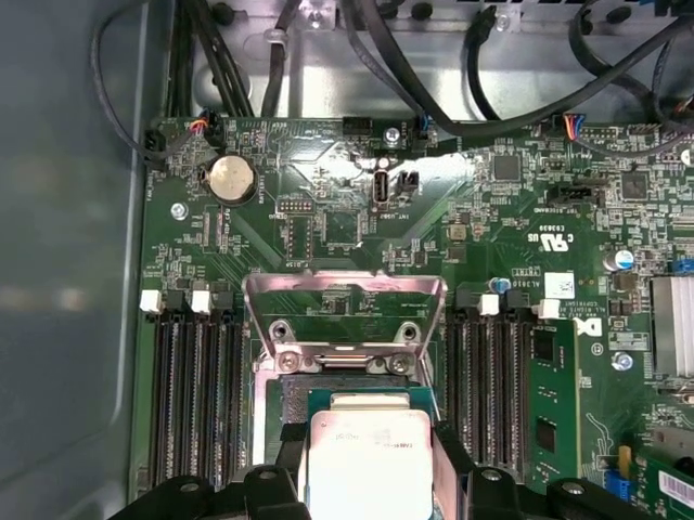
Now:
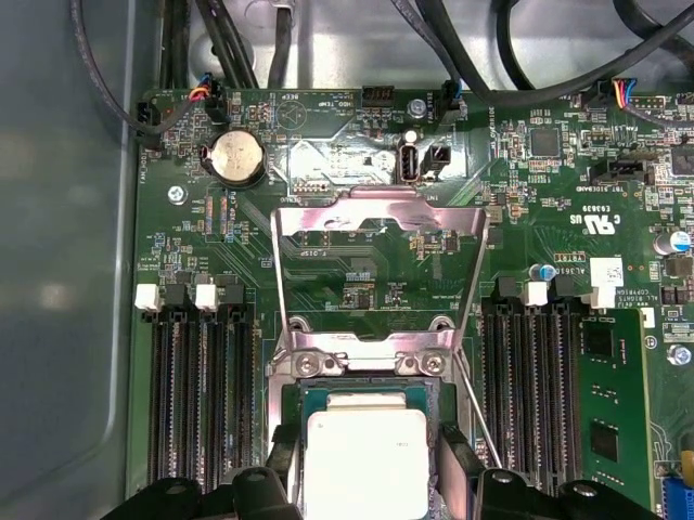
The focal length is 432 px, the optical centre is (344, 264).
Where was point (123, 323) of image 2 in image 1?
[130, 323]
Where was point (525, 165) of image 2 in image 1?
[488, 188]
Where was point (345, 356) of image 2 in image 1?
[322, 356]
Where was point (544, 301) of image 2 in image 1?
[496, 311]
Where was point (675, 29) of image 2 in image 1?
[622, 70]
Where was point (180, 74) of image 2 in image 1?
[184, 101]
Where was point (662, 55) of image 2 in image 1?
[617, 89]
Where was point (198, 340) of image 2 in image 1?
[195, 339]
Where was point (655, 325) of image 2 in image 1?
[602, 334]
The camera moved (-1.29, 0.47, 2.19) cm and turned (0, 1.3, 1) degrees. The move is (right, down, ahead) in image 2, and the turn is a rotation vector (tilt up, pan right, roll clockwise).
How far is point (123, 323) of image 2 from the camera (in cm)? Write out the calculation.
Match in image 1: (130, 323)
Lens distortion: small
With the camera's turn undone = (130, 323) rotated by (0, -1.3, -1) degrees = (119, 328)
Shift in y = 328 − 323 = 5 px, too small to triangulate
Depth by eye ≈ 15.8 cm
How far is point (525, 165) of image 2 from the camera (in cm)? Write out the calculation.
Match in image 1: (488, 188)
Lens distortion: small
With the camera's turn undone = (488, 188) rotated by (0, -1.3, -1) degrees = (476, 186)
Shift in x = 476 − 525 = -49 px
Pixels from centre = 476 − 344 = 132 px
Depth = (focal length × move right − pixels from centre × move ahead) ÷ shift = (432 × (-1.29) − 132 × 2.19) ÷ (-49) = (-557.28 − 289.08) ÷ (-49) = -846.36 ÷ (-49) = 17.3 cm
